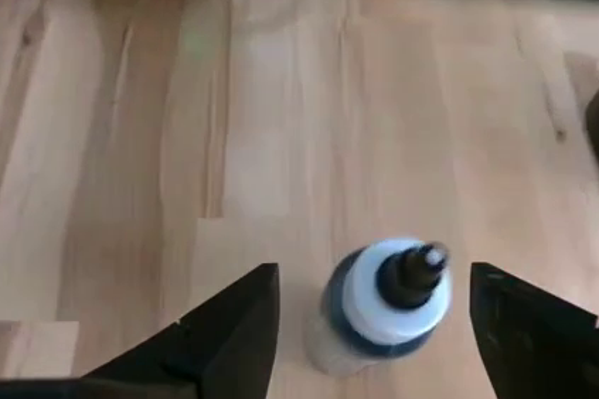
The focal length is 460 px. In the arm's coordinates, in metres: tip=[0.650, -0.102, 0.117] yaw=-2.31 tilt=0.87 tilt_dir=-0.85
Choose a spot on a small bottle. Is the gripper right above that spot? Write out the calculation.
Small bottle: pixel (387, 295)
Going straight down, the gripper lands at: (376, 288)
Offset right in the image ~ 0.003 m
Offset up in the image ~ -0.002 m
Image right, in the arm's axes = (cos(yaw), sin(yaw)) = (cos(-2.31), sin(-2.31)) = (-0.674, -0.739)
Image up, in the arm's axes = (-sin(yaw), cos(yaw)) = (0.739, -0.674)
Move = offset right * image right + offset up * image up = 0.003 * (-0.674, -0.739) + (-0.002) * (0.739, -0.674) = (-0.004, -0.001) m
Goal = tip + move = (0.650, -0.102) + (-0.004, -0.001) = (0.646, -0.103) m
Distance to move = sqrt((-0.004)**2 + (-0.001)**2) = 0.004 m
Lined up (within 0.02 m)? 0.004 < 0.02, so yes
